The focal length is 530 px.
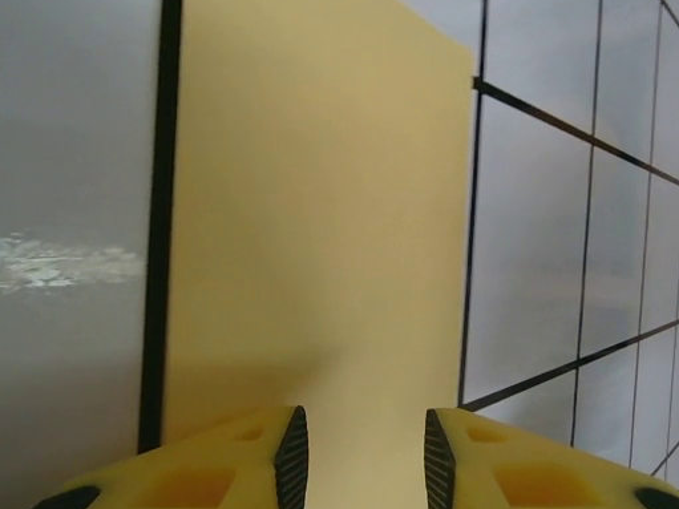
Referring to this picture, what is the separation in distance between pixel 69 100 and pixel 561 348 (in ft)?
0.66

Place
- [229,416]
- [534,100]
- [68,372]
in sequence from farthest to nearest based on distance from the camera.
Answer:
[534,100] → [229,416] → [68,372]

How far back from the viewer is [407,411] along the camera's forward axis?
142mm

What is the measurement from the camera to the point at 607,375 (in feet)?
0.87

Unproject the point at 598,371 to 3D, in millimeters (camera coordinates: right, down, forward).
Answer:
(128, 58, 254)

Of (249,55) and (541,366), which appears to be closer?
(249,55)

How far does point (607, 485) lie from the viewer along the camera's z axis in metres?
0.06

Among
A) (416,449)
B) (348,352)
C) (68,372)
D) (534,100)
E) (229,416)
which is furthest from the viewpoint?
(534,100)

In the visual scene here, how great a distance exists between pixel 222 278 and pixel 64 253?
0.090 feet

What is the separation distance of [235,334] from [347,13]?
73mm

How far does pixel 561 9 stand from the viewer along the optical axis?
0.642ft

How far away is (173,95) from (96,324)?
0.04m

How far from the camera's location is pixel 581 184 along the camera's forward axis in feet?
0.72

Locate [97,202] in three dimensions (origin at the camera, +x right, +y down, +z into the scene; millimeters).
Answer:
(-37, -8, 80)

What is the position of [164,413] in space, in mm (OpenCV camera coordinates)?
(-30, 27, 91)

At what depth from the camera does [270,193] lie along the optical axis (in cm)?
10.3

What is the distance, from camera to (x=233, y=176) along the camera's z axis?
97 mm

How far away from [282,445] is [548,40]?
0.578ft

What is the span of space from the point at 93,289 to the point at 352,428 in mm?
70

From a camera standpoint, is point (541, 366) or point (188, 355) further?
point (541, 366)

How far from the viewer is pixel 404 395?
0.459 ft

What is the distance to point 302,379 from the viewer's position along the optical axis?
0.11 m

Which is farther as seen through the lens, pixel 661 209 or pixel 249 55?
pixel 661 209
